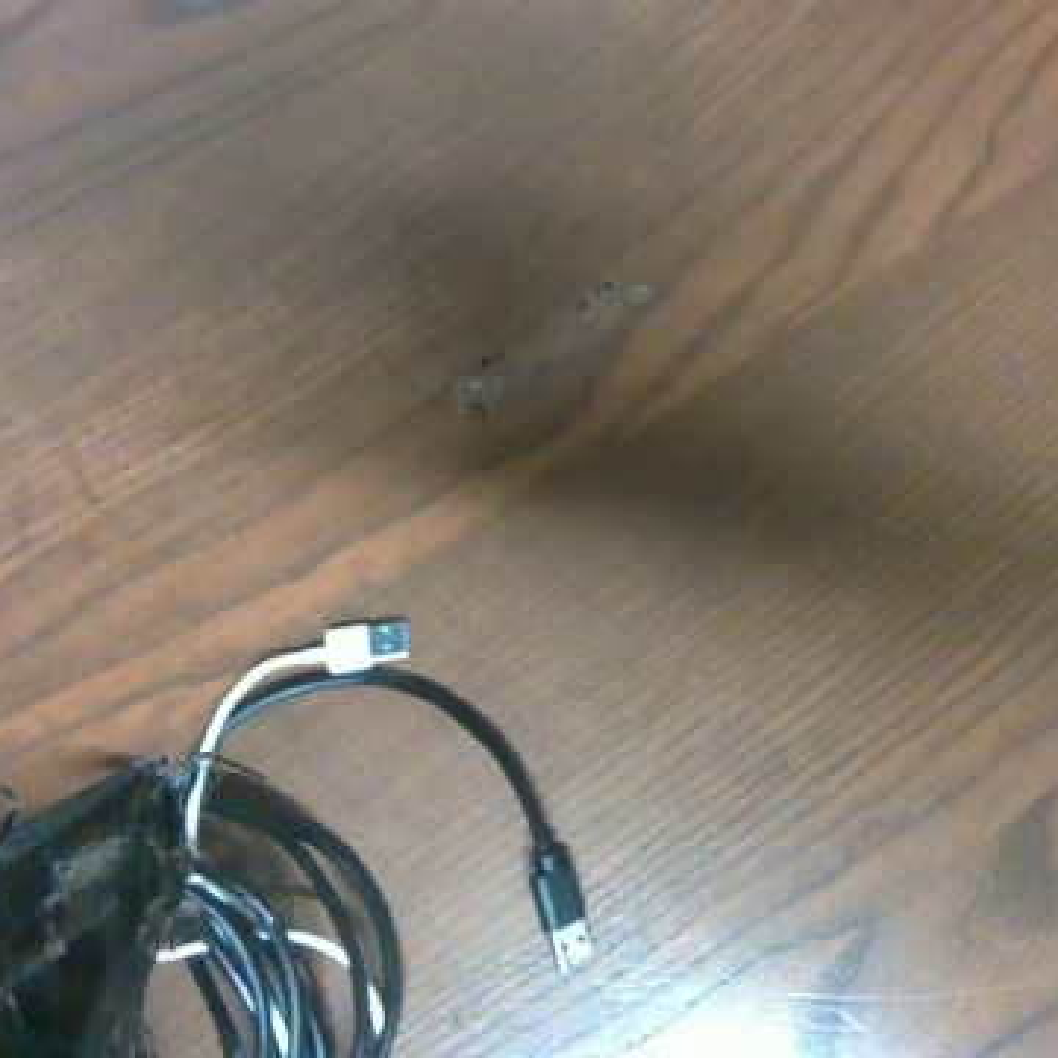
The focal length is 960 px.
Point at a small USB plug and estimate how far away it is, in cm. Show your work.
Pixel: (559, 886)
Endpoints: (544, 849), (577, 965)
Size in the image = sqrt((577 - 544)^2 + (965 - 849)^2) = 121 px
True size: about 3.7 cm
Distance from the camera = focal length * true size / size in the image = 960 * 3.7 / 121 = 29.4 cm
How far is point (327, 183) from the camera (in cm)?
36.4
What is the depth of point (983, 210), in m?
0.364
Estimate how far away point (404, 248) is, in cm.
35.8
